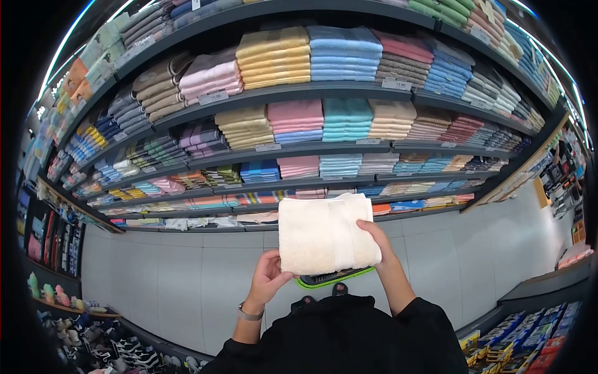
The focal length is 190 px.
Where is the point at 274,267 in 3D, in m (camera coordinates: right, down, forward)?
(-0.069, 0.141, 0.372)

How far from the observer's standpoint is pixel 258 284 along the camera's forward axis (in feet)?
1.09

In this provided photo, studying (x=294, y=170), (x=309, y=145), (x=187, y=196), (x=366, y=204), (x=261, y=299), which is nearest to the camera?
(x=261, y=299)

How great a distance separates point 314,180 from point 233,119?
0.55 metres

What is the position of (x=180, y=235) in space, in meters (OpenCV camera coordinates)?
(-1.375, 0.389, 1.685)

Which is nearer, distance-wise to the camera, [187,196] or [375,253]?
[375,253]

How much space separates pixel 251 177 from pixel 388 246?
749mm

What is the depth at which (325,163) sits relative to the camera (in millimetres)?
843

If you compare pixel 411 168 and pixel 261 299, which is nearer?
pixel 261 299

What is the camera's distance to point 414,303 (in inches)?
13.30

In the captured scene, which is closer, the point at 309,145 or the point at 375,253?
the point at 375,253

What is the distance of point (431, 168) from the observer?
0.94 meters

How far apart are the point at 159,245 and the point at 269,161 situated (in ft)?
5.96

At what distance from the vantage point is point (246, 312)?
33.5cm

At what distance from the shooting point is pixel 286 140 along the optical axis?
2.348 ft

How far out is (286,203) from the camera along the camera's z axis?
1.340 ft

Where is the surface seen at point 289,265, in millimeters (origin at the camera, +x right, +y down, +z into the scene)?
(-33, 119, 328)

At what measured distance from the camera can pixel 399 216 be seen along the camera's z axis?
4.771 ft

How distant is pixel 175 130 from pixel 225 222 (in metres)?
0.96

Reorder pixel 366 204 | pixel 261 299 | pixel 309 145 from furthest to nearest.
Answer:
1. pixel 309 145
2. pixel 366 204
3. pixel 261 299

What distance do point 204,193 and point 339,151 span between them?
78.6 cm

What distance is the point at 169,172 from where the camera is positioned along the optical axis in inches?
31.01

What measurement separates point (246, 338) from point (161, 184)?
39.10 inches
